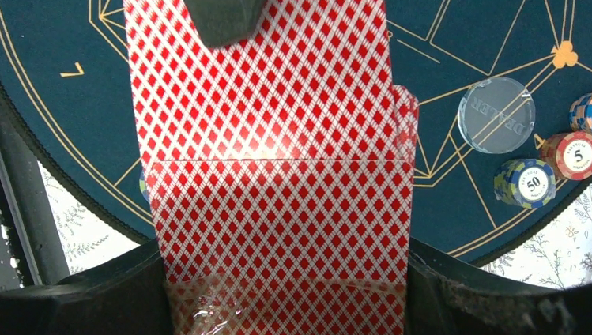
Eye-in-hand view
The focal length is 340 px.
Which of the spot at pixel (590, 240) or the spot at pixel (3, 286) is the shorter distance from the camera?
the spot at pixel (3, 286)
What's the depth of the spot at pixel (463, 235) in this frame?
295 mm
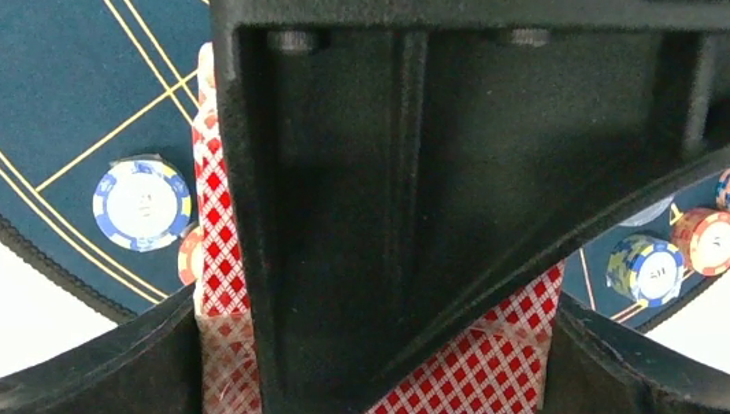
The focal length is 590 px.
Which of the spot at pixel (570, 10) or the spot at pixel (389, 300) is the shorter distance from the camera?
the spot at pixel (570, 10)
What's the depth of the spot at pixel (126, 241) in this frame?
258 mm
